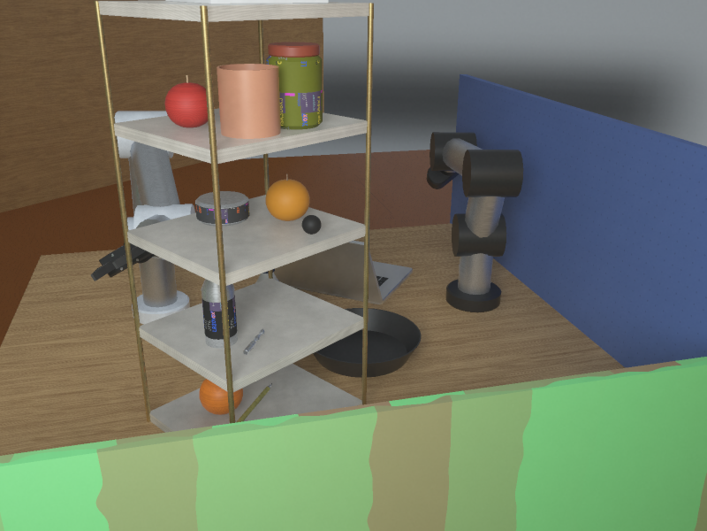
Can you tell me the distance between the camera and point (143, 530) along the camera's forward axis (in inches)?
32.45

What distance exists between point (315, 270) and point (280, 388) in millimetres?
423

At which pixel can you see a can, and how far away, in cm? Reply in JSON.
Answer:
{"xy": [230, 208], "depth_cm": 106.7}

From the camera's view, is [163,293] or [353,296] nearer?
[163,293]

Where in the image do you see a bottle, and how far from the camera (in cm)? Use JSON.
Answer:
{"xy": [215, 314], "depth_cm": 103.0}

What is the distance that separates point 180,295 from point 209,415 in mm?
475

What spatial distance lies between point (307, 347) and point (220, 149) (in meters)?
0.36

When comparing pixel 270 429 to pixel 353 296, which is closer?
pixel 270 429

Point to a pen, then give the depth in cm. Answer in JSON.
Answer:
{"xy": [254, 404], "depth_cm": 118.9}

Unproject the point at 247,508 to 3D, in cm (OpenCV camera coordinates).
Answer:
(-13.3, 30.3, 85.1)

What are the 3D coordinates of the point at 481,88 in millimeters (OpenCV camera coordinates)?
(353, -490, 1885)

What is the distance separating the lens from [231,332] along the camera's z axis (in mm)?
1052

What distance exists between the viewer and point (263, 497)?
0.85 metres

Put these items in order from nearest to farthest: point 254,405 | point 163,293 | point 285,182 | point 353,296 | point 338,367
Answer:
point 285,182
point 254,405
point 338,367
point 163,293
point 353,296

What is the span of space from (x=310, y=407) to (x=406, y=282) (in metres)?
0.62

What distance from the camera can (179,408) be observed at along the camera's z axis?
118.9cm

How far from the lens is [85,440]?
44.55 inches

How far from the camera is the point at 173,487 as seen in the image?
2.664 feet

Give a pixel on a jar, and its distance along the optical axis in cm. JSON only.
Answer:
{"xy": [299, 83], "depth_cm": 92.9}

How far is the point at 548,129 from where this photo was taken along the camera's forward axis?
1.56 meters

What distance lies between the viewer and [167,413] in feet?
3.85
